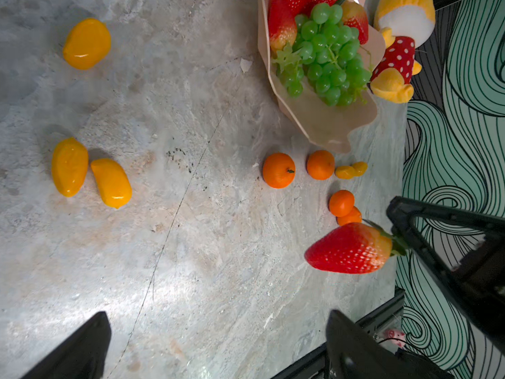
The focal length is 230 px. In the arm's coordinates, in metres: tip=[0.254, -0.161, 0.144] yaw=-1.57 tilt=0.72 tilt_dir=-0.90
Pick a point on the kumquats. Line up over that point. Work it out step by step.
Kumquats: at (342, 203)
Spot straight below the gripper: (129, 246)
Gap right in the image ≈ 0.327 m
Gap up in the image ≈ 0.020 m
Image right, in the arm's axes = (cos(yaw), sin(yaw)) = (cos(-1.57), sin(-1.57)) = (0.001, -1.000)
Image up, in the arm's axes = (-sin(yaw), cos(yaw)) = (1.000, 0.001)
Move = gap right · image right + gap up · image up = 0.327 · (0.001, -1.000) + 0.020 · (1.000, 0.001) = (0.020, -0.327) m
New position = tip + move = (0.254, -0.161) + (0.020, -0.327) = (0.274, -0.488) m
Length of the move = √(0.020² + (-0.327)²) = 0.328 m
Lined up to begin with (within 0.02 m)? 0.328 ≥ 0.02, so no
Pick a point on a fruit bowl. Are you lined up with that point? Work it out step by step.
Fruit bowl: at (328, 126)
Spot straight below the gripper: (129, 246)
Gap right in the image ≈ 0.259 m
Gap up in the image ≈ 0.125 m
Image right, in the arm's axes = (cos(yaw), sin(yaw)) = (cos(-1.57), sin(-1.57)) = (0.001, -1.000)
Image up, in the arm's axes = (-sin(yaw), cos(yaw)) = (1.000, 0.001)
Move = gap right · image right + gap up · image up = 0.259 · (0.001, -1.000) + 0.125 · (1.000, 0.001) = (0.125, -0.259) m
New position = tip + move = (0.254, -0.161) + (0.125, -0.259) = (0.379, -0.420) m
Length of the move = √(0.125² + (-0.259)²) = 0.288 m
Lined up (within 0.02 m)? 0.288 ≥ 0.02, so no
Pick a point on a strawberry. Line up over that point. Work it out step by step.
Strawberry: at (349, 249)
Spot straight below the gripper: (129, 246)
Gap right in the image ≈ 0.125 m
Gap up in the image ≈ 0.007 m
Image right, in the arm's axes = (cos(yaw), sin(yaw)) = (cos(-1.57), sin(-1.57)) = (0.001, -1.000)
Image up, in the arm's axes = (-sin(yaw), cos(yaw)) = (1.000, 0.001)
Move = gap right · image right + gap up · image up = 0.125 · (0.001, -1.000) + 0.007 · (1.000, 0.001) = (0.007, -0.125) m
New position = tip + move = (0.254, -0.161) + (0.007, -0.125) = (0.261, -0.286) m
Length of the move = √(0.007² + (-0.125)²) = 0.125 m
Lined up to begin with (within 0.02 m)? 0.125 ≥ 0.02, so no
